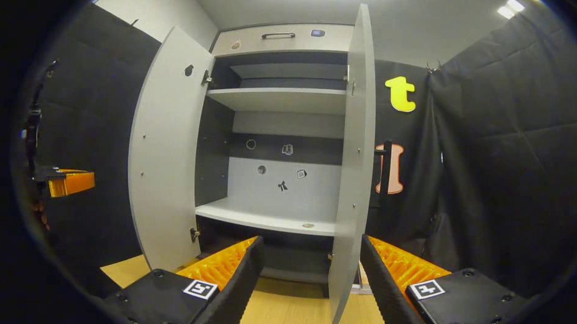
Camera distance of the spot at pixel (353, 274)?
The spot at pixel (353, 274) sits about 26.3 cm away.
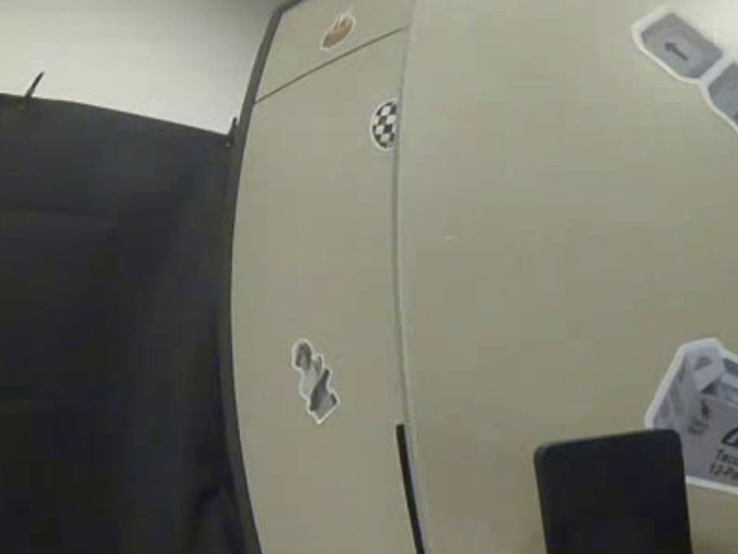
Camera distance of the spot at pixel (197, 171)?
The spot at pixel (197, 171) sits about 142.8 cm away.
